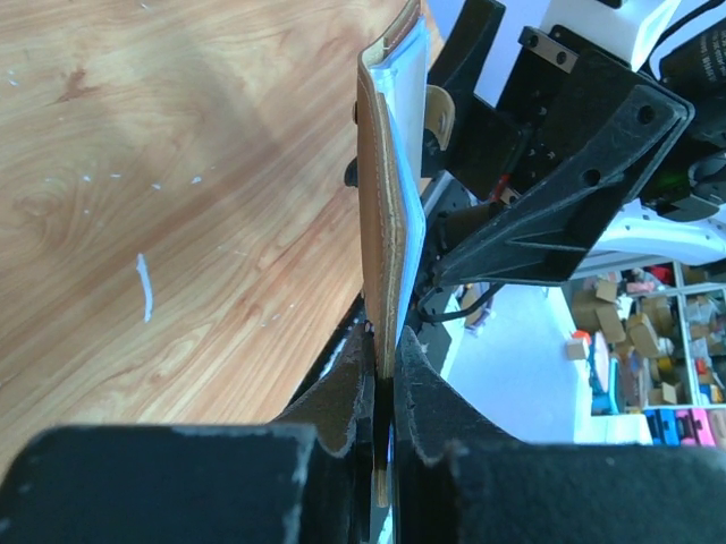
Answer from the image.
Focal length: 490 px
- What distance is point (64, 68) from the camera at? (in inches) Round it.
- 9 in
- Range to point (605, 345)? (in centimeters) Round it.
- 374 cm
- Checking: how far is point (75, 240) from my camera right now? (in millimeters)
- 224 mm
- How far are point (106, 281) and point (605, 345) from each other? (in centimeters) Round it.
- 409 cm
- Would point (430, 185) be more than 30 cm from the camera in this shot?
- yes
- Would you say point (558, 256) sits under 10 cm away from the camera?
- no
